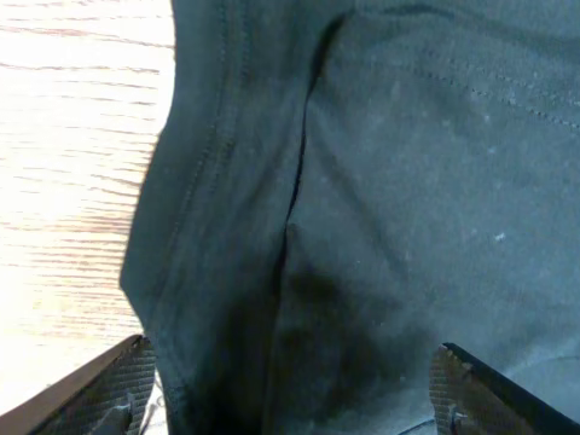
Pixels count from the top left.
gripper has to go left to reach the cloth near (410, 193)?
=> nope
What is the forward (approach-axis) distance from the jaw tips to the cloth near (410, 193)? Use centimetres.
=> approximately 7.7 cm
